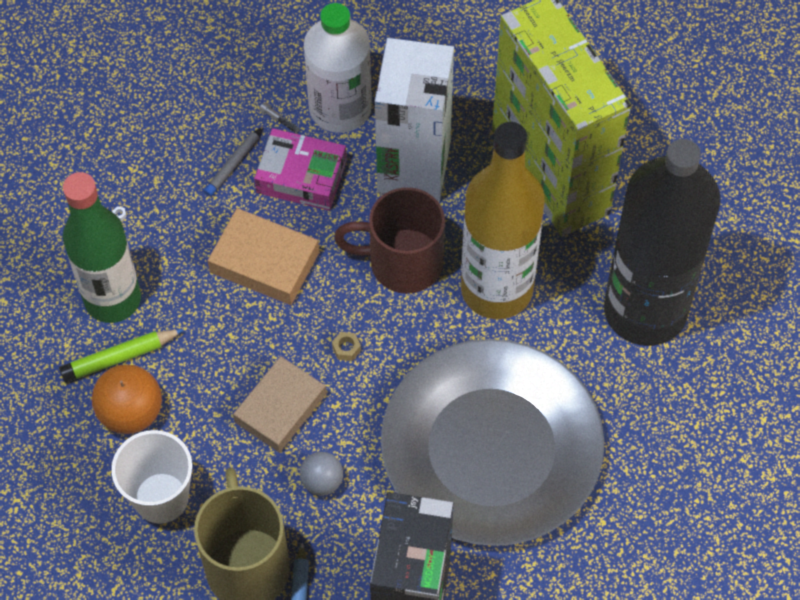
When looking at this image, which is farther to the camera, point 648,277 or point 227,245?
point 227,245

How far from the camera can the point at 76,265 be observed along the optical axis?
192.2 centimetres

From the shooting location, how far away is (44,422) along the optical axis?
1.974m

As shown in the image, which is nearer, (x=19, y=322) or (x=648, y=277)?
(x=648, y=277)

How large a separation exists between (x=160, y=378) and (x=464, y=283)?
0.326 meters

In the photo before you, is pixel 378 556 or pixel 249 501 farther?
pixel 249 501

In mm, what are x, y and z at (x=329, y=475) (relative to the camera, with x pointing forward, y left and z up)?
(1906, 69, -171)

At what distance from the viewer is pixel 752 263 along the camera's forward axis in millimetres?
2053

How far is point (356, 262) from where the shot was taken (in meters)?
2.055

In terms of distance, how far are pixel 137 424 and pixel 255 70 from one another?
0.455m

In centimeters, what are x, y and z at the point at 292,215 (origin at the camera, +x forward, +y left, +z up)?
(208.1, 11.4, 9.0)

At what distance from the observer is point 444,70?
1945 mm

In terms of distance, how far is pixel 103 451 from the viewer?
195.9 cm

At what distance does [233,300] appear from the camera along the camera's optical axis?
203.5 centimetres

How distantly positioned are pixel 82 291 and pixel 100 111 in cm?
25.5

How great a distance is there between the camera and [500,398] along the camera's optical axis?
6.496ft

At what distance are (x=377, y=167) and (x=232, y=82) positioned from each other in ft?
0.727
